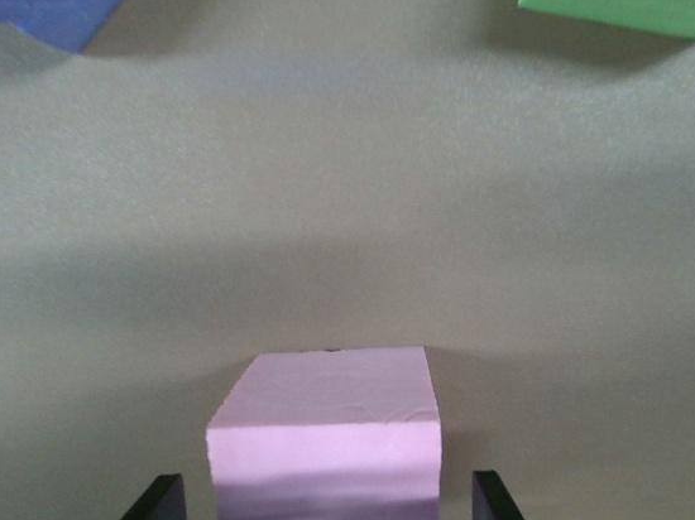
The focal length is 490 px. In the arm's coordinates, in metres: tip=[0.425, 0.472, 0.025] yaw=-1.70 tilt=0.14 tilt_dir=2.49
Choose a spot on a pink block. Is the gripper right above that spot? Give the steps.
Pink block: pixel (325, 438)
Spot straight below the gripper: (331, 478)
Offset right in the image ≈ 0.004 m
Offset up in the image ≈ 0.036 m
Image right, in the arm's axes = (cos(yaw), sin(yaw)) = (cos(-1.70), sin(-1.70)) = (-0.129, -0.992)
Image up, in the arm's axes = (-sin(yaw), cos(yaw)) = (0.992, -0.129)
Move = offset right × image right + offset up × image up = 0.004 × (-0.129, -0.992) + 0.036 × (0.992, -0.129) = (0.035, -0.009) m
Target = tip + move = (0.425, 0.472) + (0.035, -0.009) = (0.460, 0.463) m
Distance to move = √(0.035² + (-0.009)²) = 0.036 m
Lined up (within 0.02 m)? 0.036 ≥ 0.02, so no
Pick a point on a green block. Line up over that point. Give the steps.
Green block: pixel (676, 15)
Spot straight below the gripper: (331, 478)
Offset right in the image ≈ 0.101 m
Offset up in the image ≈ 0.141 m
Image right, in the arm's axes = (cos(yaw), sin(yaw)) = (cos(-1.70), sin(-1.70)) = (-0.129, -0.992)
Image up, in the arm's axes = (-sin(yaw), cos(yaw)) = (0.992, -0.129)
Move = offset right × image right + offset up × image up = 0.101 × (-0.129, -0.992) + 0.141 × (0.992, -0.129) = (0.127, -0.118) m
Target = tip + move = (0.425, 0.472) + (0.127, -0.118) = (0.552, 0.354) m
Distance to move = √(0.127² + (-0.118)²) = 0.173 m
Already lined up (within 0.02 m)? 0.173 ≥ 0.02, so no
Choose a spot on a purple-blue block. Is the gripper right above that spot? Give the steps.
Purple-blue block: pixel (63, 22)
Spot straight below the gripper: (331, 478)
Offset right in the image ≈ -0.076 m
Offset up in the image ≈ 0.143 m
Image right, in the arm's axes = (cos(yaw), sin(yaw)) = (cos(-1.70), sin(-1.70)) = (-0.129, -0.992)
Image up, in the arm's axes = (-sin(yaw), cos(yaw)) = (0.992, -0.129)
Move = offset right × image right + offset up × image up = -0.076 × (-0.129, -0.992) + 0.143 × (0.992, -0.129) = (0.152, 0.057) m
Target = tip + move = (0.425, 0.472) + (0.152, 0.057) = (0.577, 0.529) m
Distance to move = √(0.152² + 0.057²) = 0.162 m
Lined up (within 0.02 m)? 0.162 ≥ 0.02, so no
